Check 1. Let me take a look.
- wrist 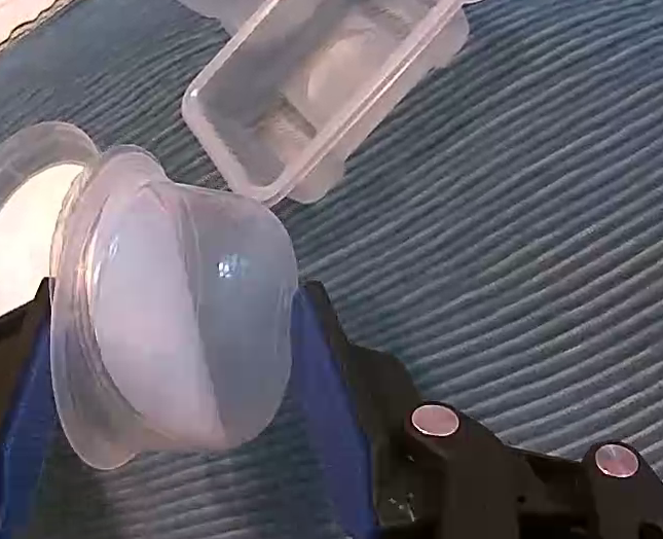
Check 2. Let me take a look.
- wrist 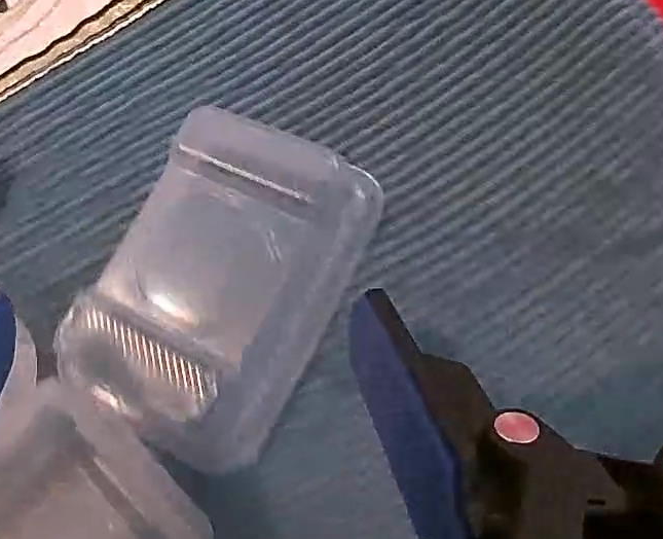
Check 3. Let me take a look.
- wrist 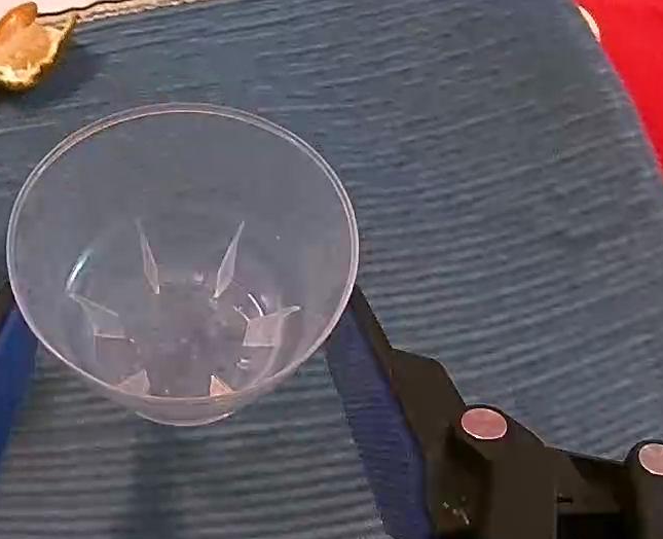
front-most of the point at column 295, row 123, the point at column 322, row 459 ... The point at column 322, row 459
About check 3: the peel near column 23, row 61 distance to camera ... 213 mm
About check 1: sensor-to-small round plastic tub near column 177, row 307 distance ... 121 mm
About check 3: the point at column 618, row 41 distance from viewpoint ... 244 mm
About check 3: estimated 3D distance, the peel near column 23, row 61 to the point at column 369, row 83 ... 134 mm
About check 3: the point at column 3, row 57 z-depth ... 214 mm
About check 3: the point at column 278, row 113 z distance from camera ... 221 mm
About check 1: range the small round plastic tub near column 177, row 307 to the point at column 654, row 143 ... 120 mm
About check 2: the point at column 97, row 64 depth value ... 190 mm
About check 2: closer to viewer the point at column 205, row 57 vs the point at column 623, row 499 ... The point at column 623, row 499
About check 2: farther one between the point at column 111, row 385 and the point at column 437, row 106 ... The point at column 437, row 106
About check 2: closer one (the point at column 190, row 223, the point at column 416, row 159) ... The point at column 190, row 223
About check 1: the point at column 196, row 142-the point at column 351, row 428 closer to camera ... The point at column 351, row 428
